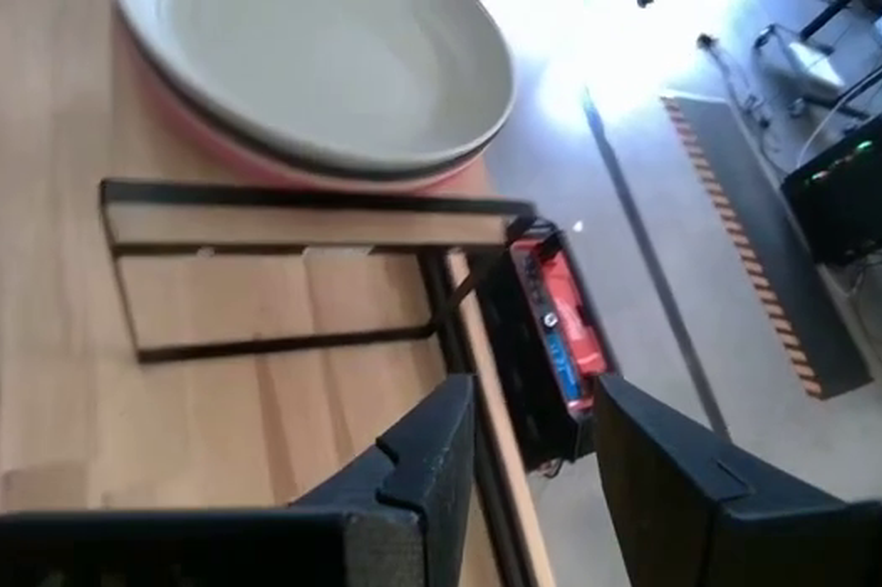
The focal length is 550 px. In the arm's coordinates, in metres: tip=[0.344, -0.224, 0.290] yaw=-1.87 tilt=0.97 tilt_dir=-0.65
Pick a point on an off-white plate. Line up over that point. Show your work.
Off-white plate: pixel (366, 83)
Spot straight below the gripper: (291, 547)
Error right in the image ≈ -0.029 m (measured parallel to the ground, though from here the point appears right of the landing spot)
Error up in the image ≈ 0.205 m
Image right, in the arm's axes = (cos(yaw), sin(yaw)) = (cos(-1.87), sin(-1.87)) = (-0.295, -0.956)
Image up, in the arm's axes = (-sin(yaw), cos(yaw)) = (0.956, -0.295)
Move = error right × image right + error up × image up = -0.029 × (-0.295, -0.956) + 0.205 × (0.956, -0.295) = (0.205, -0.033) m
Goal = tip + move = (0.344, -0.224) + (0.205, -0.033) = (0.549, -0.257) m
Length of the move = √(0.205² + (-0.033)²) = 0.208 m
Lined up to begin with (within 0.02 m)? 0.208 ≥ 0.02, so no
